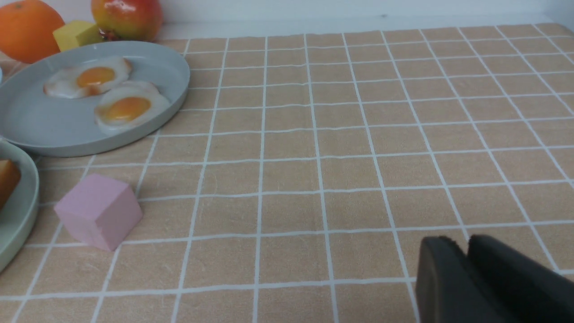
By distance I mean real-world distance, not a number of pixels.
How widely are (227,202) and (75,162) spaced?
14.3 centimetres

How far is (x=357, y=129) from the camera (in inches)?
14.35

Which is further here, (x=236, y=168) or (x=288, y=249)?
(x=236, y=168)

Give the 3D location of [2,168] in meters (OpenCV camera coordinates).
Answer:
(-0.225, -0.001, 0.313)

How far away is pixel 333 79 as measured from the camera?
0.430 metres

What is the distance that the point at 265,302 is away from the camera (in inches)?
9.66

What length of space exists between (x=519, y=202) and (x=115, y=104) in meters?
0.357

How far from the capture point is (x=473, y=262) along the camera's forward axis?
10.8cm

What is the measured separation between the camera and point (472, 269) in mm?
95

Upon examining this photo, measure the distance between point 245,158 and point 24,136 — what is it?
20.3cm

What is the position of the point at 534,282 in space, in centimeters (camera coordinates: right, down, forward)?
(5.0, 2.4, 8.6)

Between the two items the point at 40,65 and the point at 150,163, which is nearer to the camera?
the point at 150,163

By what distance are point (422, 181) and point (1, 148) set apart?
1.124ft

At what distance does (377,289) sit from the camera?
0.815ft

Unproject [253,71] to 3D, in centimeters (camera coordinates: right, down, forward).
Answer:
(-4.7, -10.8, 44.8)

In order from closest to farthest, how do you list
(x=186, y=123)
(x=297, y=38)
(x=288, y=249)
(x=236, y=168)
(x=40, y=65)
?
(x=288, y=249) < (x=236, y=168) < (x=186, y=123) < (x=40, y=65) < (x=297, y=38)

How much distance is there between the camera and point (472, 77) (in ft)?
1.384

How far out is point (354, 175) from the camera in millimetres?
322

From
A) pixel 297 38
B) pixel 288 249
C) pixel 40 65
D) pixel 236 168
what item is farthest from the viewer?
pixel 297 38

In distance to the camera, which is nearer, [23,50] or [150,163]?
[150,163]

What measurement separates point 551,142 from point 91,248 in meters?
0.367

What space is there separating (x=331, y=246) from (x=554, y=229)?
15.2 cm

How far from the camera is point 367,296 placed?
246mm
